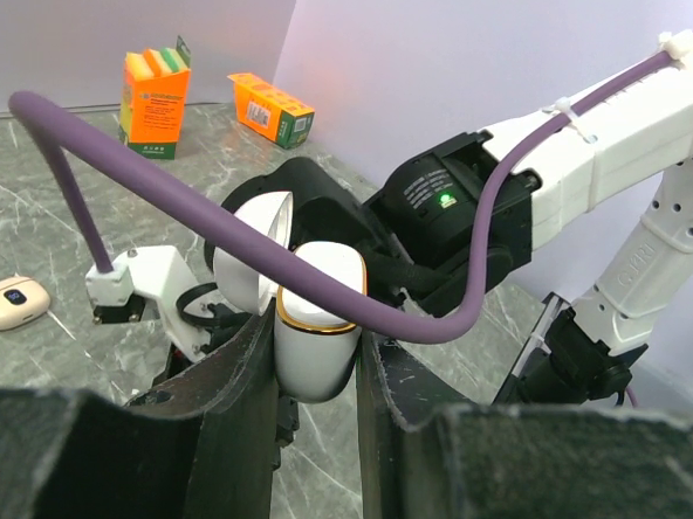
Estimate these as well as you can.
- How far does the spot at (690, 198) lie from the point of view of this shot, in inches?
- 14.0 in
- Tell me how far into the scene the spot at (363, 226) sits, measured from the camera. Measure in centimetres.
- 22.1 cm
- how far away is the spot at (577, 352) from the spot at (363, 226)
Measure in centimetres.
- 36.9 cm
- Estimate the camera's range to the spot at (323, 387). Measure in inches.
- 3.3 in
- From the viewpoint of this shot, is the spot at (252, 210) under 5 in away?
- no
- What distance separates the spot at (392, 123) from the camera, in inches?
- 34.2 in
